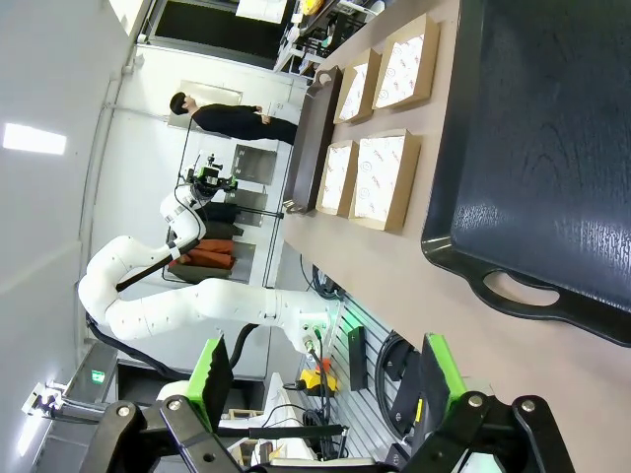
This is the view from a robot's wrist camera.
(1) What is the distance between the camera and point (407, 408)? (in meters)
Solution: About 0.6 metres from the camera.
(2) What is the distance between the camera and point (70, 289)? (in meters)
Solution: About 3.2 metres from the camera.
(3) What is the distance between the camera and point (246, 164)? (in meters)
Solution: About 4.3 metres from the camera.
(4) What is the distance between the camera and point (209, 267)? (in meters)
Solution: About 4.0 metres from the camera.
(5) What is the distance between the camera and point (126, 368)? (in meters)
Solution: About 4.3 metres from the camera.
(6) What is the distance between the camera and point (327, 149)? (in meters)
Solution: About 0.8 metres from the camera.
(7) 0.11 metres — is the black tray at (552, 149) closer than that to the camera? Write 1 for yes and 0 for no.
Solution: 0
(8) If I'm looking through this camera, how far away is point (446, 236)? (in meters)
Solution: 0.4 metres or so.
